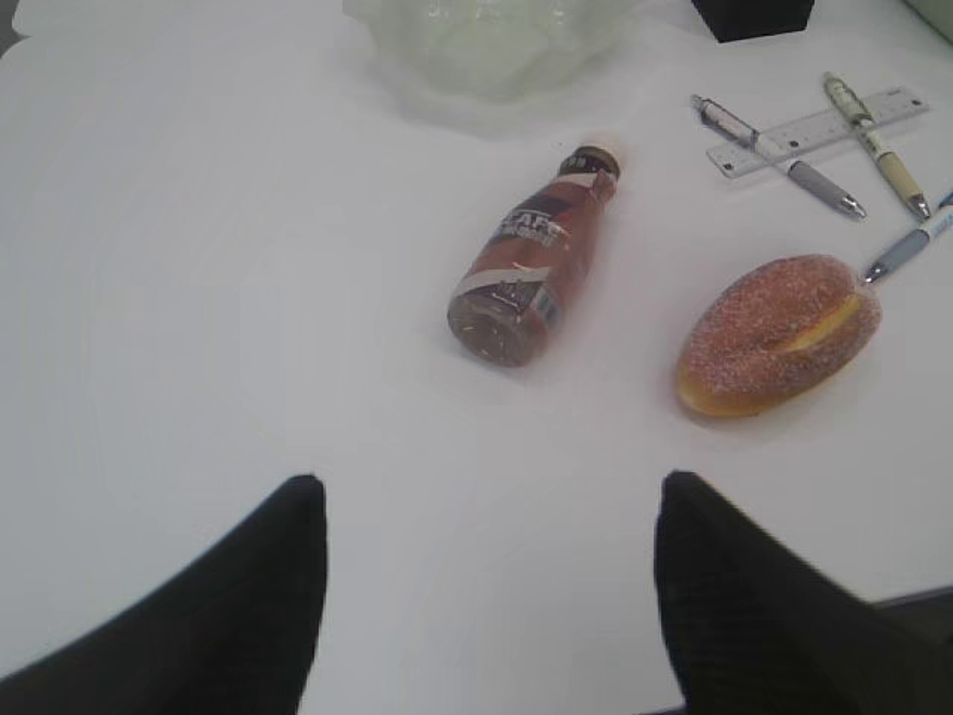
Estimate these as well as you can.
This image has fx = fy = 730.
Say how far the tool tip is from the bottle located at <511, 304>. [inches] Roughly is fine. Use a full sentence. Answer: The separation between the fingertips and the bottle located at <511, 304> measures 10 in.
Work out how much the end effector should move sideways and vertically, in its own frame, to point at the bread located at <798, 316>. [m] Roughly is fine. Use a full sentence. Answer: Aligning the claw with the bread located at <798, 316> in the tool frame takes 0.15 m right and 0.05 m down.
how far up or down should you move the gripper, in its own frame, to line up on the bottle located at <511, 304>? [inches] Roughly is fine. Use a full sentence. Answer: The up/down move of the end effector in its own frame that lines it up with the bottle located at <511, 304> is 2 in down.
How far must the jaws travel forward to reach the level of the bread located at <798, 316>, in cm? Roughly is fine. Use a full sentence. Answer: The forward distance from the fingertips along the approach axis to the bread located at <798, 316> is 23 cm.
